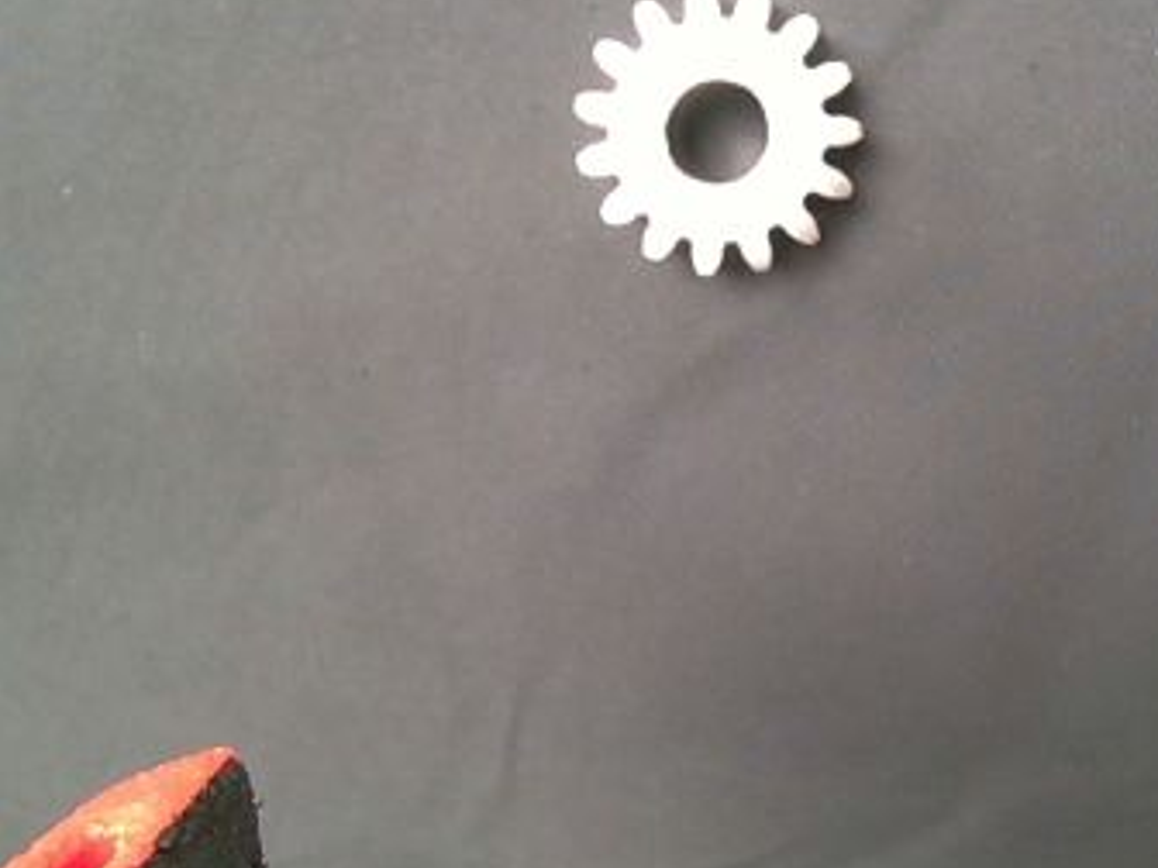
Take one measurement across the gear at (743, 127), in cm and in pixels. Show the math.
Physical span ≈ 3.8 cm
Edge pixels: (594, 127), (859, 127)
Apparent span = 859 − 594 = 265 px
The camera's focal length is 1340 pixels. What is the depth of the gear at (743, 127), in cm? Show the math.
Depth = focal length × physical span / apparent span = 1340 × 3.8 / 265 = 19.2 cm
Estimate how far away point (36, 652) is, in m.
0.24
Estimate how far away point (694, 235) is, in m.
0.20
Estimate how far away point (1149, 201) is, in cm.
21.4
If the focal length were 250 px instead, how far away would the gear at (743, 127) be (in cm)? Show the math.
Depth = focal length × physical span / apparent span = 250 × 3.8 / 265 = 3.6 cm
